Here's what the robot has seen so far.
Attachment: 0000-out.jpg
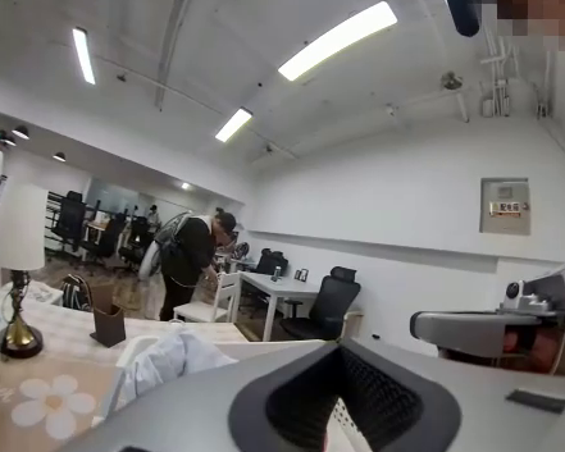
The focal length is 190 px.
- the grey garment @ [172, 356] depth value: 0.21 metres
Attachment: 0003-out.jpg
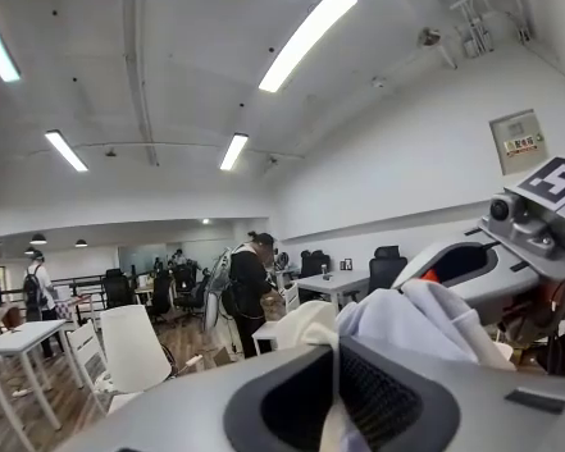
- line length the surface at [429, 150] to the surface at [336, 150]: 1.50 metres
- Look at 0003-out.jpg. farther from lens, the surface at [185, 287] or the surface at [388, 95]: the surface at [185, 287]
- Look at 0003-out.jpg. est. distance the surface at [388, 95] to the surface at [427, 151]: 0.97 metres
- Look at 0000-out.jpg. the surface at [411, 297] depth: 1.58 metres
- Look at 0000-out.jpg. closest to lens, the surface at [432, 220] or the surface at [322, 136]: the surface at [432, 220]
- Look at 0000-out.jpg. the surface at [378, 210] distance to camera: 2.08 metres
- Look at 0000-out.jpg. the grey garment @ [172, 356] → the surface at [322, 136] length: 3.27 metres
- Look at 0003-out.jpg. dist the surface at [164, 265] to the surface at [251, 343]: 3.89 metres
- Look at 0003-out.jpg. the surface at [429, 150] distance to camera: 1.63 metres
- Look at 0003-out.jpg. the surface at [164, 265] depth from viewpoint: 4.63 metres
